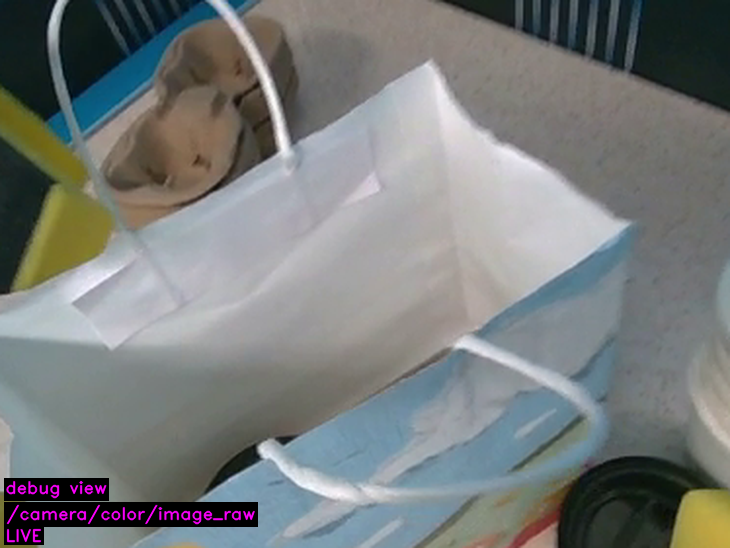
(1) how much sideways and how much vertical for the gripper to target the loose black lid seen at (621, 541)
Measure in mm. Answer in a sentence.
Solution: In the plane at right angles to the fingers, the tool must move to align with the loose black lid seen at (621, 541) by 144 mm right and 242 mm down.
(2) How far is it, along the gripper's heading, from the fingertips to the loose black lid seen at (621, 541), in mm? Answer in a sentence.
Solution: Looking down the gripper's axis, the fingertips are behind the loose black lid seen at (621, 541) by 220 mm.
